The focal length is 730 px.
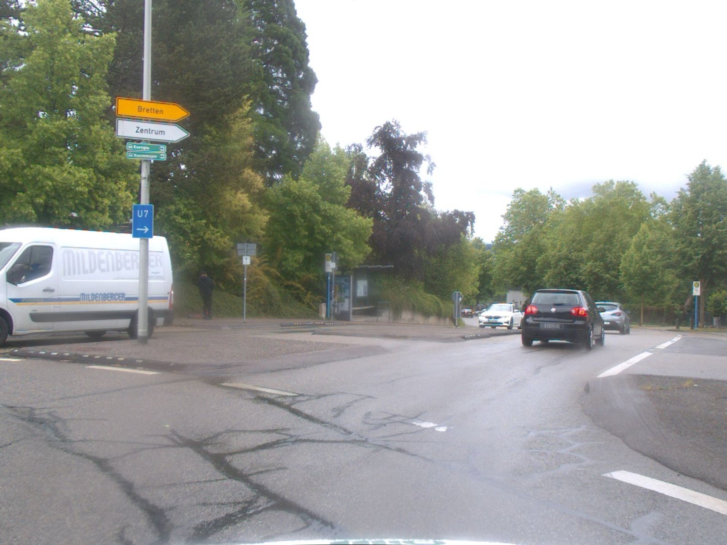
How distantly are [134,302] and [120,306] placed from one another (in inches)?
16.2

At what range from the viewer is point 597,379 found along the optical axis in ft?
35.9

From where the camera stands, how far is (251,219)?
32.5 metres

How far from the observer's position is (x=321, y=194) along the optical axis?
128 feet

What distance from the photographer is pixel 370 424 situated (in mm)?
7499

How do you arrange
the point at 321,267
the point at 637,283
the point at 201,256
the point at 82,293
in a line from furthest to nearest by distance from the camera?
1. the point at 637,283
2. the point at 321,267
3. the point at 201,256
4. the point at 82,293

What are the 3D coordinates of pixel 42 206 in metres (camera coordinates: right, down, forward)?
(-10.19, -1.98, 23.07)

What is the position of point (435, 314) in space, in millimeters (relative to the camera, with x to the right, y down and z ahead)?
(5096, 2875, 52426)

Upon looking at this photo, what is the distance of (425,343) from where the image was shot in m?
18.6

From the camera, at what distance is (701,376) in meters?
12.2

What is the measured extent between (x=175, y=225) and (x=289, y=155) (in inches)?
696

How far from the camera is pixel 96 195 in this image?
2538 cm

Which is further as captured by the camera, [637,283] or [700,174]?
[637,283]

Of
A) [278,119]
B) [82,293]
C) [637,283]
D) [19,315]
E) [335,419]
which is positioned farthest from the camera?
[637,283]

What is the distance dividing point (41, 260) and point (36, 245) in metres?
0.57

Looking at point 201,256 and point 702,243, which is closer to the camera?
point 201,256

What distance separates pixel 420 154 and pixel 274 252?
1386 cm

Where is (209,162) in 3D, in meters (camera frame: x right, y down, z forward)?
(-6.36, -4.30, 30.10)

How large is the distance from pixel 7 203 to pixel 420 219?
1076 inches

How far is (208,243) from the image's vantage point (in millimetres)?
32573

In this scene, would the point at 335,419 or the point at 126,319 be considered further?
the point at 126,319

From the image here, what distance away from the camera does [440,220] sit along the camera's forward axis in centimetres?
5015

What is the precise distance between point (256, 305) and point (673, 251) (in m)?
33.4
